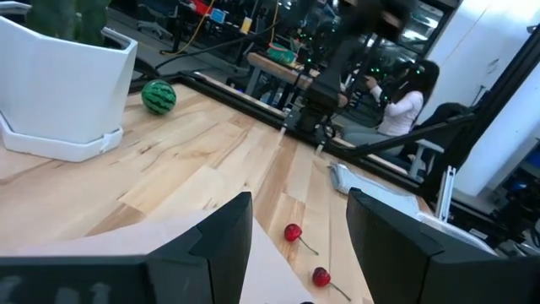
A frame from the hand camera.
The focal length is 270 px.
<question>What's the depth of the table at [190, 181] in this frame? Measure in mm. Number only.</question>
<answer>384</answer>
<question>Work out how far the green striped ball is from the camera's viewpoint. Measure in mm. Number only.</question>
<answer>498</answer>
<question>The green striped ball — how wide is it in reality? Measure in mm. Number only.</question>
<answer>60</answer>
<question>how far away is the table from the green striped ball at [159, 96]
Measure in mm. Number only.</question>
<answer>206</answer>
